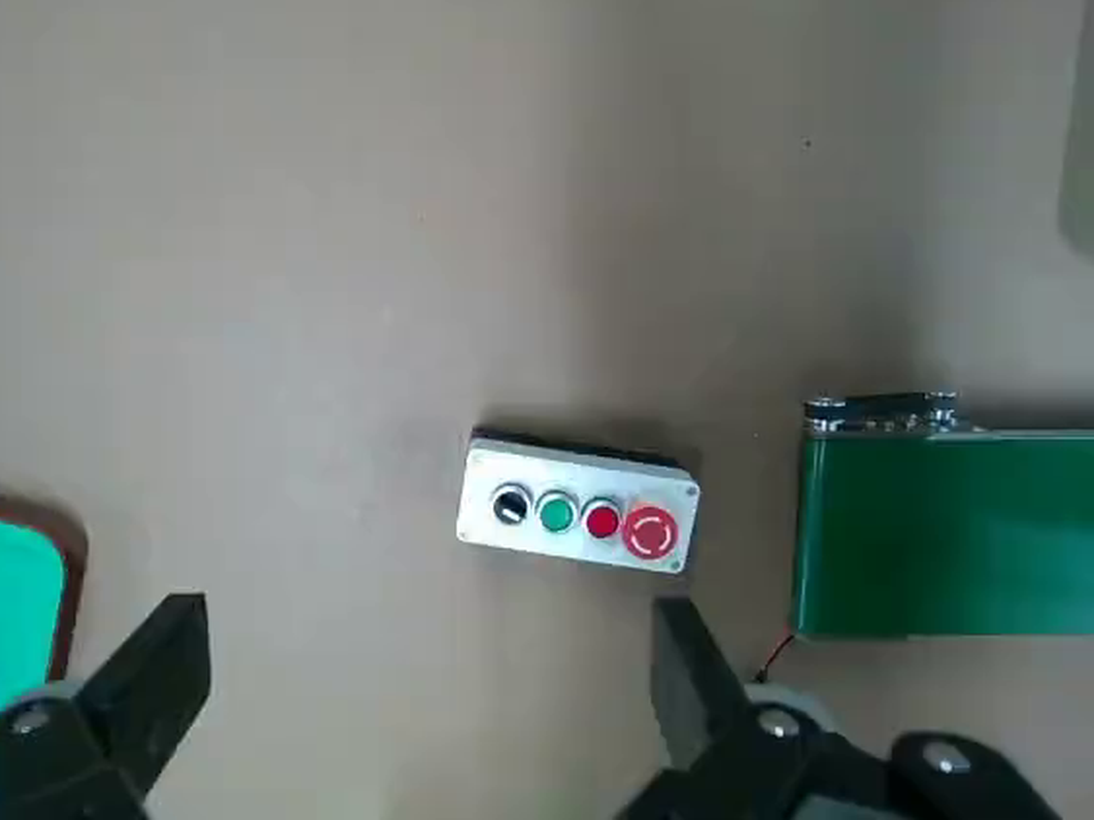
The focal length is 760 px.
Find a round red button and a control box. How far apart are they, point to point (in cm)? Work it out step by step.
Round red button: pixel (651, 529), depth ≈ 52.8 cm
Control box: pixel (599, 508), depth ≈ 53.9 cm
Gap in the image plane ≈ 3.7 cm
Depth gap = 53.9 − 52.8 = 1.1 cm
Total distance = √(gap in the image plane² + depth gap²) = √(3.7² + 1.1²) = 3.9 cm
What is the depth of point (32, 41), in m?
0.566
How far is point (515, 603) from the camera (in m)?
0.631
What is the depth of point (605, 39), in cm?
56.0
